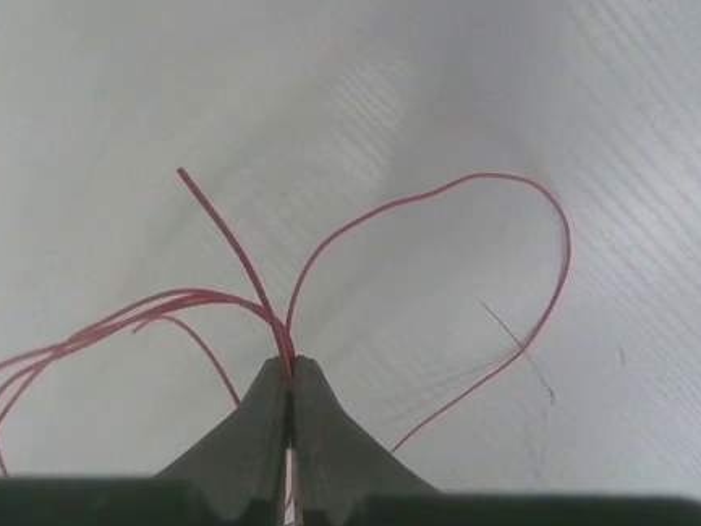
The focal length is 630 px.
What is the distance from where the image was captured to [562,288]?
239 mm

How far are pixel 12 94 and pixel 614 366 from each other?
0.870ft

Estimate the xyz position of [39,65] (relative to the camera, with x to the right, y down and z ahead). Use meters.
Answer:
(-0.125, -0.080, 0.247)

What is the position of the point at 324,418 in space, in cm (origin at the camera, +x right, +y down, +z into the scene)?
(-0.4, 2.5, 10.3)

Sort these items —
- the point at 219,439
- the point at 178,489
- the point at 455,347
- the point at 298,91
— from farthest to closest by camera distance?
1. the point at 455,347
2. the point at 298,91
3. the point at 219,439
4. the point at 178,489

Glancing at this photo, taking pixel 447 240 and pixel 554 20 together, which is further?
pixel 447 240

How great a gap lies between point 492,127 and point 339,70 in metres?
0.057

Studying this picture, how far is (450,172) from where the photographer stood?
23.1 centimetres

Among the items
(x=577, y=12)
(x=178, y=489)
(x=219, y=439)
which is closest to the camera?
(x=178, y=489)

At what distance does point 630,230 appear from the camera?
0.745 ft

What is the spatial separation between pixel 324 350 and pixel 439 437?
0.062 metres

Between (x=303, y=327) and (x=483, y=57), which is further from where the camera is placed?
(x=303, y=327)

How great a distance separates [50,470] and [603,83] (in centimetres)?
32.0

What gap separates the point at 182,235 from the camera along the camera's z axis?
26.0 cm

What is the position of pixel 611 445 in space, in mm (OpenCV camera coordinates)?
(105, 73, 257)

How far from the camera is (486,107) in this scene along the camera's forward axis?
0.222 m

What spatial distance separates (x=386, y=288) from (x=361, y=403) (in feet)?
0.181

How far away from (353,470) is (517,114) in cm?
16.9

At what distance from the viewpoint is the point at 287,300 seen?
0.261 meters

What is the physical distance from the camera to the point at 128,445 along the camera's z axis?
30.7 centimetres

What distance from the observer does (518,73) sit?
21.7 centimetres

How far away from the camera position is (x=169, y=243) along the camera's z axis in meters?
0.263

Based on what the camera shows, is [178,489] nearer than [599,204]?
Yes
